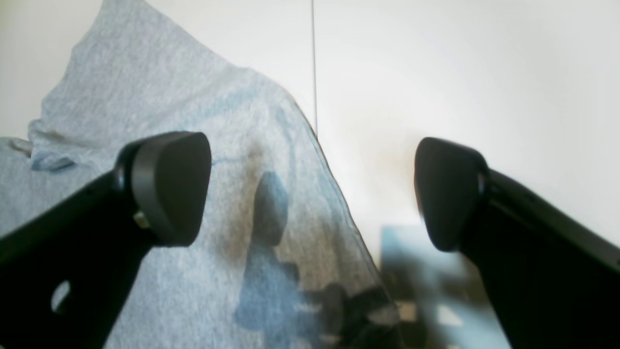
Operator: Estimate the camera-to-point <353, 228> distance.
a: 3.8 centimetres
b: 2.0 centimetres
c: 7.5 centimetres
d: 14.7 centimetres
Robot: d
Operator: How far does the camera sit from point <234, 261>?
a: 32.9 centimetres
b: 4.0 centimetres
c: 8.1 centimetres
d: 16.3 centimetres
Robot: d
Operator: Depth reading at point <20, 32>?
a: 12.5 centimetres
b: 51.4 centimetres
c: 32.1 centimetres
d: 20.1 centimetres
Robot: c
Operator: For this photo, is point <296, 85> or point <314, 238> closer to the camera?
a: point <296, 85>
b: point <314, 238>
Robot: b
